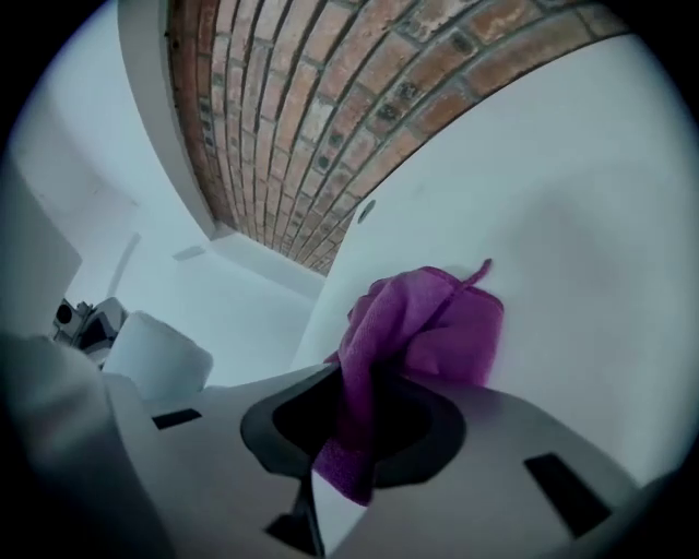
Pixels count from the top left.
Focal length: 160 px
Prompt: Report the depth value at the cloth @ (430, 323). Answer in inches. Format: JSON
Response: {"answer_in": 4.2}

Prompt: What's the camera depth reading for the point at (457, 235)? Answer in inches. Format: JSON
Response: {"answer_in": 4.8}

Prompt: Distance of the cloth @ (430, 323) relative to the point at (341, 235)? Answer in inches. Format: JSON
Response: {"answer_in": 23.9}

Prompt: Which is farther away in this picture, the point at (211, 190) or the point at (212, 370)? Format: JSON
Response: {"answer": "point at (212, 370)"}

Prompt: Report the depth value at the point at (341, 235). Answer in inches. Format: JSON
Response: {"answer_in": 26.0}

